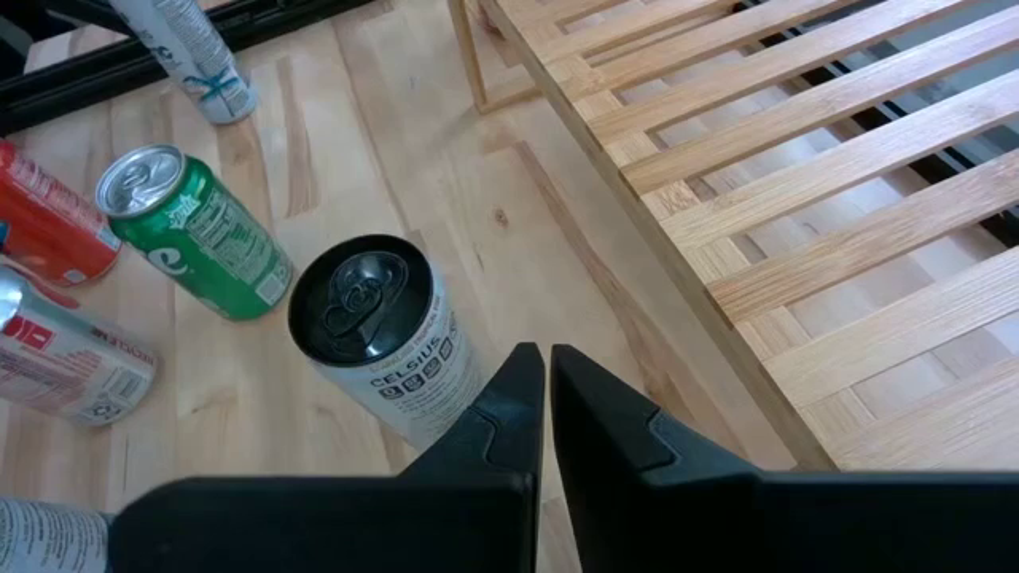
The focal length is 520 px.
Depth relative to the camera, the black-topped can seen at column 376, row 331 vs the green can seen at column 179, row 215: closer or farther? Answer: Closer.
Give the horizontal direction the green can seen at column 179, row 215 has to move in to be centred in the image. Answer: Right.
Pick the dark lid as your reference: is the green can seen at column 179, row 215 to the left or to the right in the frame? Answer: Left.
